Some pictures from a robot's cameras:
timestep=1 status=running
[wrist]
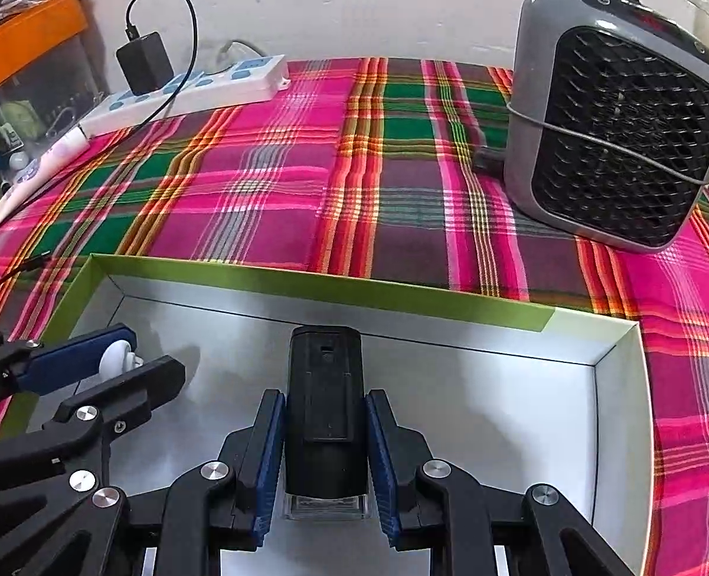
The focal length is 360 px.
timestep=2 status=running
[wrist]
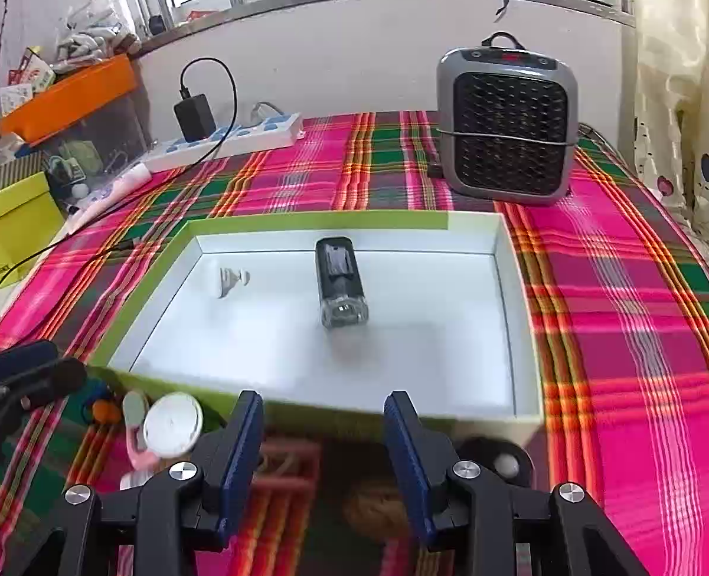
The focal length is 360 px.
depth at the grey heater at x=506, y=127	24.7 centimetres.
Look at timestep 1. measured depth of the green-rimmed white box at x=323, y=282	12.8 centimetres.
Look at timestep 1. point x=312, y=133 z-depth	25.4 centimetres.
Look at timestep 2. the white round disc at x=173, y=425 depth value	14.7 centimetres.
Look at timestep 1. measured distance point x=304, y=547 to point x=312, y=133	25.6 centimetres.
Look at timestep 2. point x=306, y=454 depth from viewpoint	15.4 centimetres.
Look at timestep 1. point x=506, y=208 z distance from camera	19.0 centimetres.
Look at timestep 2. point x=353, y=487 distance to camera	14.8 centimetres.
